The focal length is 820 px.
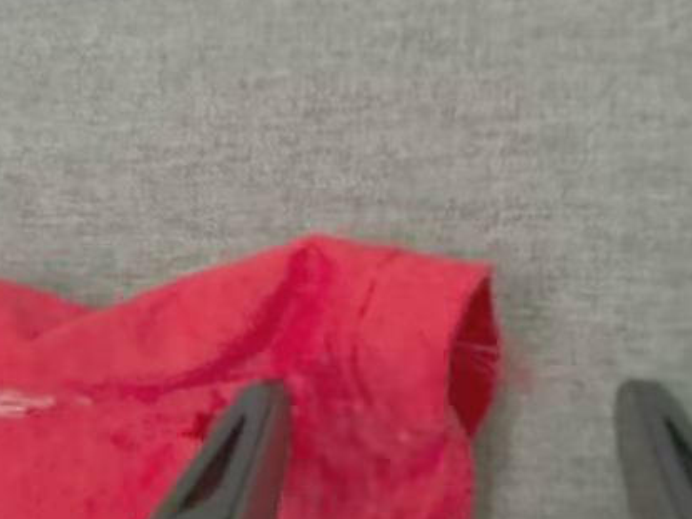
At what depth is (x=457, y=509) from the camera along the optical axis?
0.10 meters

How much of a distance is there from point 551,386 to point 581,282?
1.6cm

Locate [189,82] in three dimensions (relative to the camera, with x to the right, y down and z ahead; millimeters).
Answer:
(-27, -30, 149)

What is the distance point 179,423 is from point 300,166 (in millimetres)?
45

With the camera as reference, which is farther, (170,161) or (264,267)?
(170,161)

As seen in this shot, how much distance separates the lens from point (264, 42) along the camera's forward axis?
147mm

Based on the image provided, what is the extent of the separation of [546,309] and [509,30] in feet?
0.15

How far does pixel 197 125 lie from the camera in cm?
14.5

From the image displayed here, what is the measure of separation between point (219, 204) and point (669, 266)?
0.07 meters

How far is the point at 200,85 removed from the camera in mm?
148

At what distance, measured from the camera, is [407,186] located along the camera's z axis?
128 mm

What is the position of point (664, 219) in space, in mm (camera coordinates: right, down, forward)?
(46, -6, 114)

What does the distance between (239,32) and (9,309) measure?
6.1 centimetres

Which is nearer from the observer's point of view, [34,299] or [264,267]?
[264,267]

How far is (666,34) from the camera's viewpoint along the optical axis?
0.407 ft

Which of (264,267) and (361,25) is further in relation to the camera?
(361,25)

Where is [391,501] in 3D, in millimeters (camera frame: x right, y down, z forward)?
(6, 33, 107)

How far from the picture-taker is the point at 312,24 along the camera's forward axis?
14.5 cm

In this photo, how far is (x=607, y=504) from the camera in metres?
0.10

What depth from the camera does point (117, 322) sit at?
0.413ft
